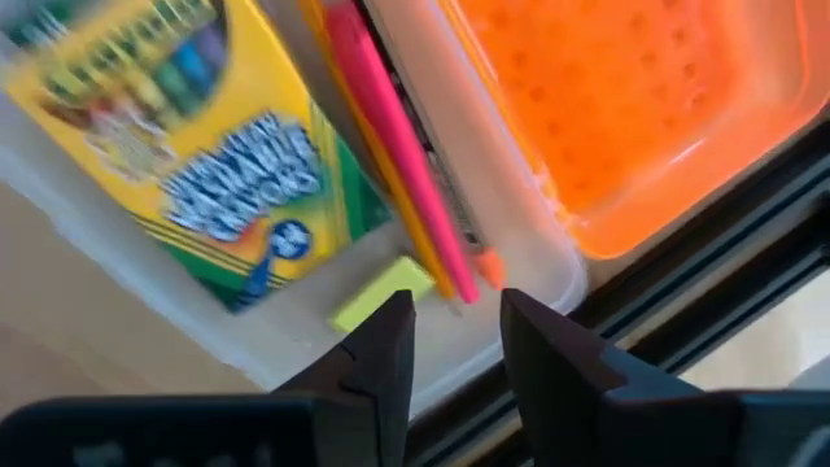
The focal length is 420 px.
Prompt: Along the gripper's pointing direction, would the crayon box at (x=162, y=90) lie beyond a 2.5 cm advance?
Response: Yes.

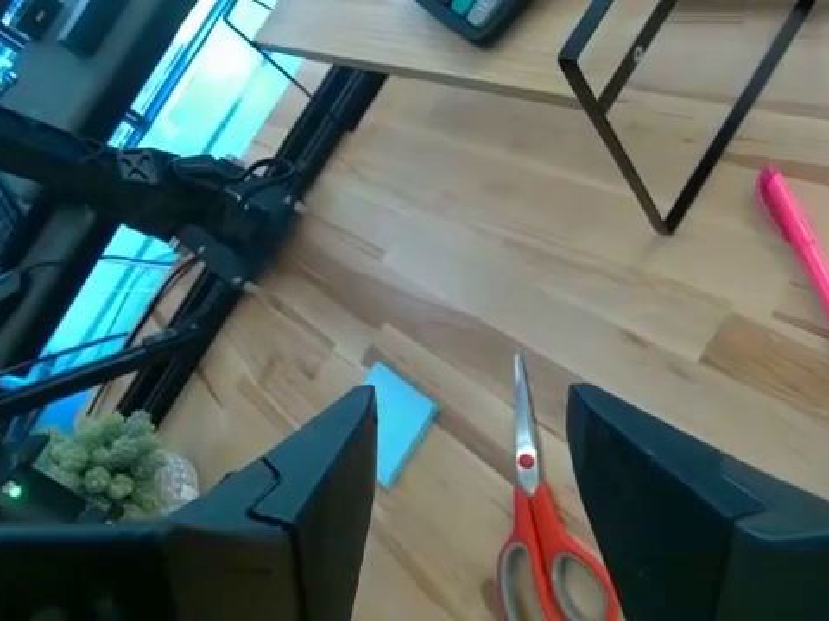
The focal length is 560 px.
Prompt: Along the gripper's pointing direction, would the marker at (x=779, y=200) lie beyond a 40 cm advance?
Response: No.

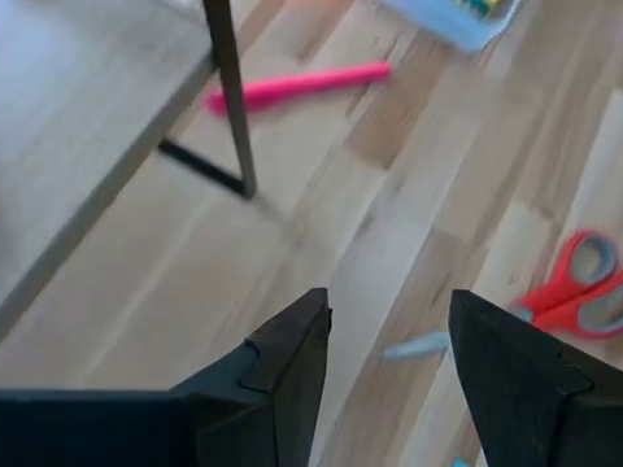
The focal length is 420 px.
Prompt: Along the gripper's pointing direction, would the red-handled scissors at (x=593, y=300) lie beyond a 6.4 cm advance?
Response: Yes.

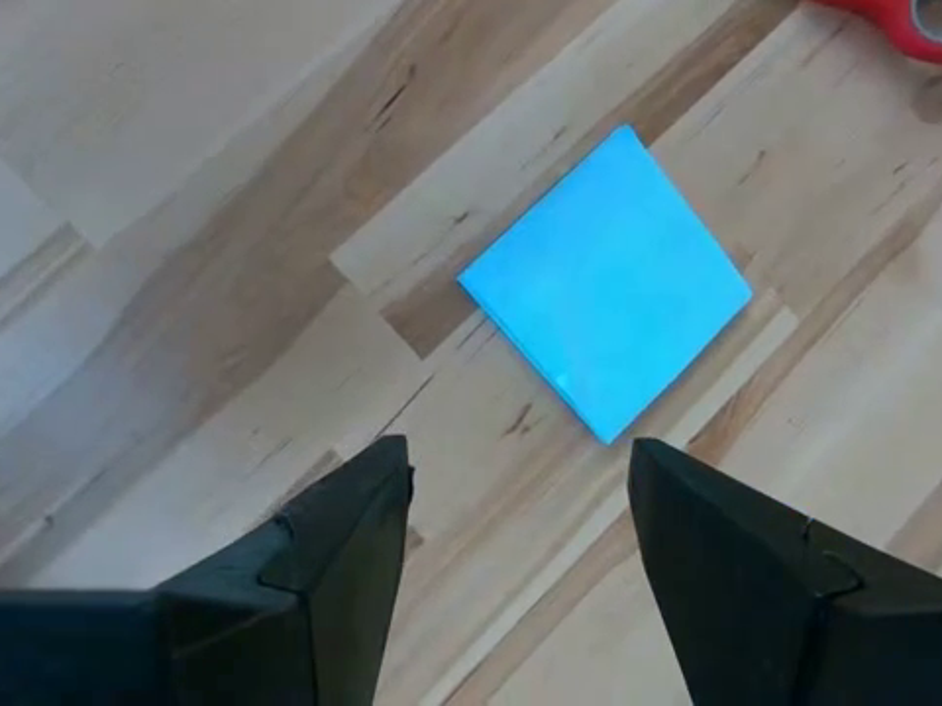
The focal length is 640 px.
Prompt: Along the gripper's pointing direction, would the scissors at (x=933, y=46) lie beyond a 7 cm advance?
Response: Yes.

